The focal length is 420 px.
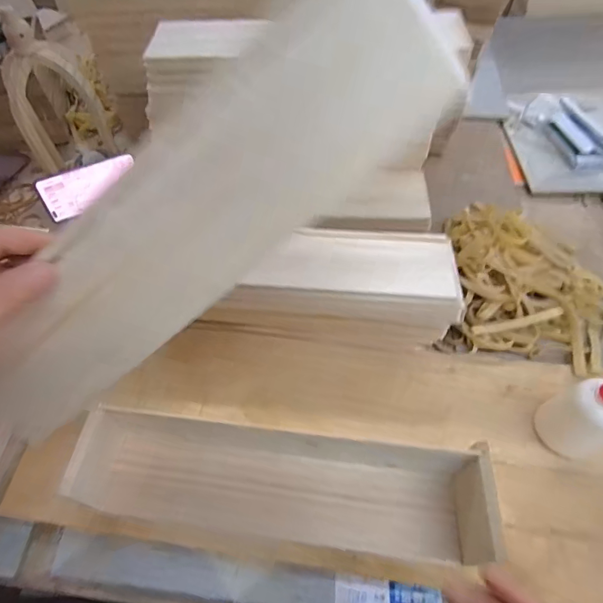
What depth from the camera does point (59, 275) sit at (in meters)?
0.25

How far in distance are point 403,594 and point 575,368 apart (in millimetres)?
346

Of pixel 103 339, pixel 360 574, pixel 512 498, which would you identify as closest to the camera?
pixel 103 339

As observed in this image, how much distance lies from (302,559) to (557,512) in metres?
0.27

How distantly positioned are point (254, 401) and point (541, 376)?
0.36m

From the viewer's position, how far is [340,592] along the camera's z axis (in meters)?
0.44

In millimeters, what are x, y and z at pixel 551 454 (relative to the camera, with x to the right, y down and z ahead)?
(276, 169, 509)

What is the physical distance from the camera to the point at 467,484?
437 mm

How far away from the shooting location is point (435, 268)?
0.49 m

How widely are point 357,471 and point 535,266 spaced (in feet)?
1.24

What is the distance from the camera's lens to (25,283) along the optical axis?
235 millimetres

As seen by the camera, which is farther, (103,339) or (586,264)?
(586,264)

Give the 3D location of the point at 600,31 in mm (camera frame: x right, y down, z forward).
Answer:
(725, -664, 1068)

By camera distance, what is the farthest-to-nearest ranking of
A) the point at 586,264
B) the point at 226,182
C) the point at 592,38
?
the point at 592,38, the point at 586,264, the point at 226,182

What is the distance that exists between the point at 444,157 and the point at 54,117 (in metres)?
0.77

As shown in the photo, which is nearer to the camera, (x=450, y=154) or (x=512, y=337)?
(x=512, y=337)

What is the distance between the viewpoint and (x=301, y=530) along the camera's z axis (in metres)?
0.46

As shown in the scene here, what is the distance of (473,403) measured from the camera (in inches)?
21.36

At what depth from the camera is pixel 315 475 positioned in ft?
1.53

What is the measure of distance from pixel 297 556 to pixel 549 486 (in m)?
0.28

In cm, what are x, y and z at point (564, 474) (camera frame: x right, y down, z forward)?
(28.3, 18.7, 49.9)

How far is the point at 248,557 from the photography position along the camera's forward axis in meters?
0.45

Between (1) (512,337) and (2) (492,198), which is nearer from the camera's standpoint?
(1) (512,337)
